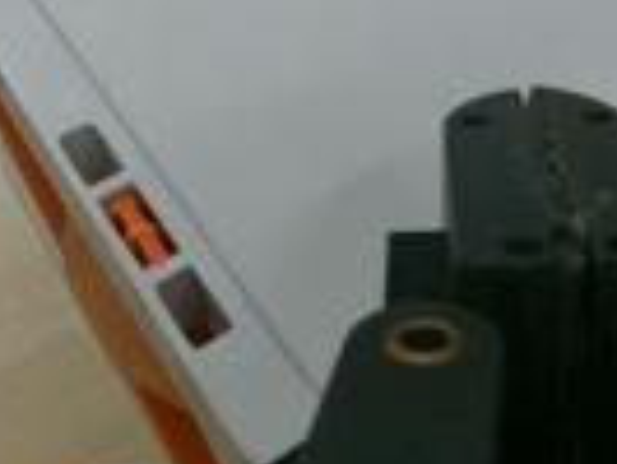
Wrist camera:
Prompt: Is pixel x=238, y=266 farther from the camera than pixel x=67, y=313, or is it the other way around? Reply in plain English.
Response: It would be pixel x=67, y=313.

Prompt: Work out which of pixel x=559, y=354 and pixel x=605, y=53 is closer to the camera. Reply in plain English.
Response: pixel x=559, y=354

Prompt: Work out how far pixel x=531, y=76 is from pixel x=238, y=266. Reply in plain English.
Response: They're about 0.041m apart.

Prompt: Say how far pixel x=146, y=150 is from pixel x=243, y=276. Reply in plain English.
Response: That's roughly 0.020m.

